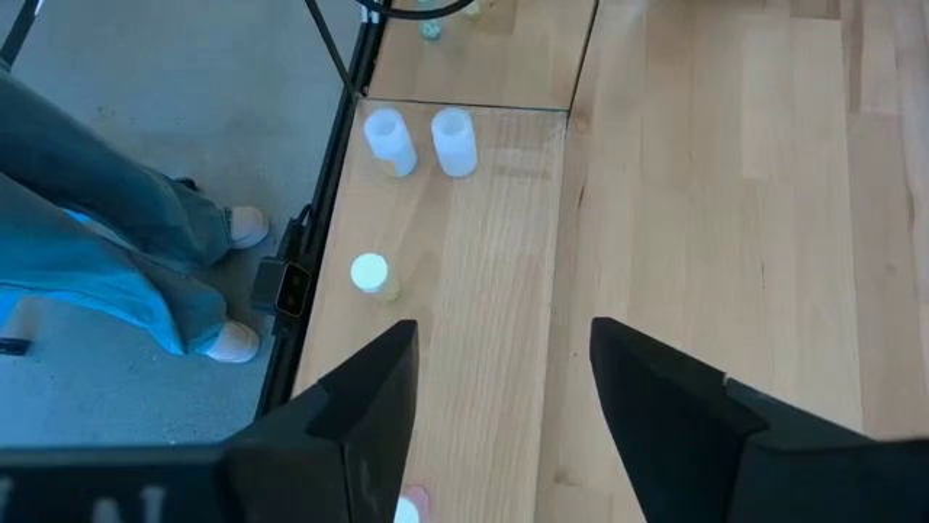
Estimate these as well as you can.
**Question:** How far is it, along the gripper's heading, from the fingertips to the small white-capped bottle at x=385, y=128? (Unit: inches)
**Answer:** around 11.1 in

**Question:** What lateral and vertical jog brings the TCP onto the line toward the small white-capped bottle at x=385, y=128? (Unit: inches)
**Answer:** 2.8 in left, then 0.9 in up

